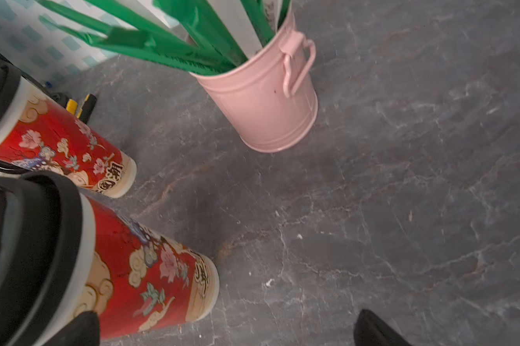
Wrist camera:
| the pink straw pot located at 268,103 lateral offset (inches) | 1.3 right |
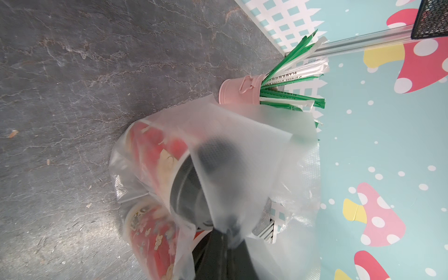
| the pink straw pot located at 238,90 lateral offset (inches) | 1.2 right |
